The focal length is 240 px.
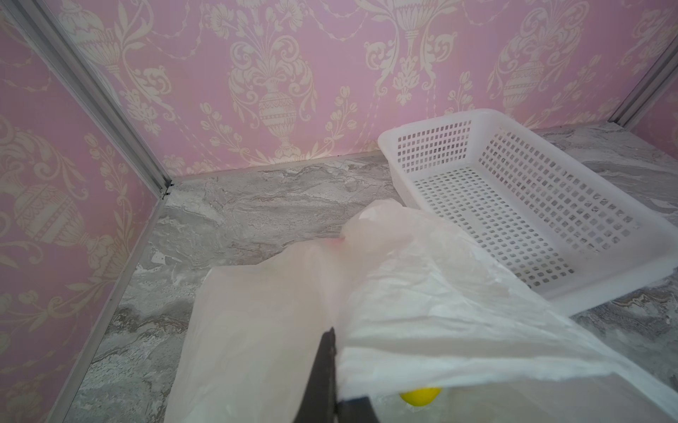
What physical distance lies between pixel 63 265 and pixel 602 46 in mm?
1085

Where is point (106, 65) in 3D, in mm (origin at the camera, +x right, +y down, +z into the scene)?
(-419, -241, 431)

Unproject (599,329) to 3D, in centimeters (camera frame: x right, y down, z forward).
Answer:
(34.9, 15.1, 31.5)

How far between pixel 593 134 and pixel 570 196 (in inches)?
14.50

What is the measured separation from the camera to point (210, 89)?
47.8 cm

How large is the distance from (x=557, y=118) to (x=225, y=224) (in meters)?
0.850

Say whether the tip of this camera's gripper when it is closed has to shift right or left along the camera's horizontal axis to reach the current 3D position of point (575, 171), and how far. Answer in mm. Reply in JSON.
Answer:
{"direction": "right", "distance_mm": 367}

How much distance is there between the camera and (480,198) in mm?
467

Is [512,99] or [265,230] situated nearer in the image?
[265,230]

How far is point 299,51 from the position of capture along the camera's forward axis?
1.472 ft

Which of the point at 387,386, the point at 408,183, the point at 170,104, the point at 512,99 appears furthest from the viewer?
the point at 512,99

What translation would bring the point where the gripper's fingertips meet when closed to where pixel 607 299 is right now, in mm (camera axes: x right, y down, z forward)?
(277, 37, 148)

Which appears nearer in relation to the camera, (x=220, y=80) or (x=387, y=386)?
(x=387, y=386)

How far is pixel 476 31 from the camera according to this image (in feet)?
1.499

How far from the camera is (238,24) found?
411 mm

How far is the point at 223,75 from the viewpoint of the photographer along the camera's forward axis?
0.463 metres

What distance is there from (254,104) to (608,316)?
672 millimetres

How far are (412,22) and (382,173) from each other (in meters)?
0.270

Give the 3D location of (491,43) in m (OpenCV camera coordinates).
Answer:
(0.311, -0.308, 0.476)

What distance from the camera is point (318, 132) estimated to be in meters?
0.568

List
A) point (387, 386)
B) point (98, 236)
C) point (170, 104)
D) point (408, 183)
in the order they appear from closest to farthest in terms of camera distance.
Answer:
1. point (387, 386)
2. point (408, 183)
3. point (98, 236)
4. point (170, 104)

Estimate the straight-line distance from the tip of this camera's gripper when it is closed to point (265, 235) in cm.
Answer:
38.3

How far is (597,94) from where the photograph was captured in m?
0.584

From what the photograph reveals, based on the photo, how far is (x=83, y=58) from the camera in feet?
1.362

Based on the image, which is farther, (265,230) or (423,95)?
(423,95)

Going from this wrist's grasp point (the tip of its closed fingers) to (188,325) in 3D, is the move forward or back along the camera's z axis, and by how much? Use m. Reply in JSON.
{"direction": "forward", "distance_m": 0.259}

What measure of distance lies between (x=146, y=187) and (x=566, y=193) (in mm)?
843
